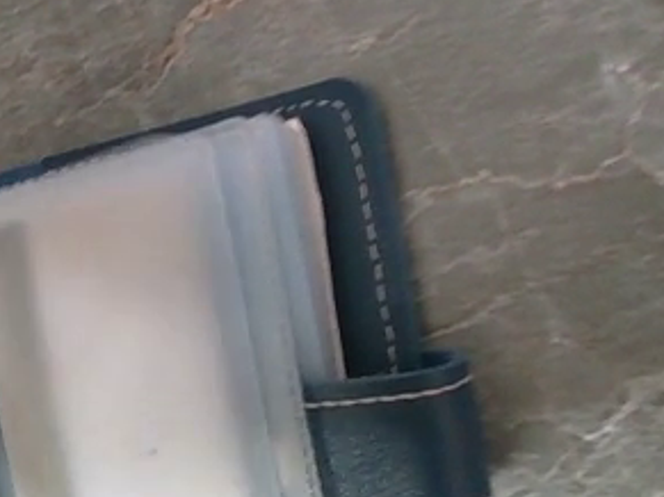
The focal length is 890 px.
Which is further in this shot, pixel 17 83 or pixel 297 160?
pixel 17 83

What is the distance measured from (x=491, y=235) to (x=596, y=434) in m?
0.031

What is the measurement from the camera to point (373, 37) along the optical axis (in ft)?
0.432

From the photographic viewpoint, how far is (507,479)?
0.129 metres

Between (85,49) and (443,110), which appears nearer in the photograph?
(443,110)

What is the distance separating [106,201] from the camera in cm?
13.6

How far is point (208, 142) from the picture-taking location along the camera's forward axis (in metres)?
0.130

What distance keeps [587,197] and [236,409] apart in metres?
0.058

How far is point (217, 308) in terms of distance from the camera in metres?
0.130

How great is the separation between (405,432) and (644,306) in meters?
0.036

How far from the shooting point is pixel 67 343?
140 millimetres

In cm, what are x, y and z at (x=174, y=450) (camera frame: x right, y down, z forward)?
(-2.4, 3.1, 13.4)

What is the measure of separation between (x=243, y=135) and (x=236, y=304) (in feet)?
0.080

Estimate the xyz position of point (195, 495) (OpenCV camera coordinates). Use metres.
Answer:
(-0.021, 0.037, 0.133)

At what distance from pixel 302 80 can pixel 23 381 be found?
67mm

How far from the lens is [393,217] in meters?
0.131

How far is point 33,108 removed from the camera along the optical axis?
0.155 meters

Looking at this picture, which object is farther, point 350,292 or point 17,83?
point 17,83

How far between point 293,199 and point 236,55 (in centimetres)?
2.8

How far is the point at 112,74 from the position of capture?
0.487 feet

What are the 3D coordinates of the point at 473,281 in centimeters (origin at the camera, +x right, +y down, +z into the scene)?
(2.0, 0.5, 12.9)
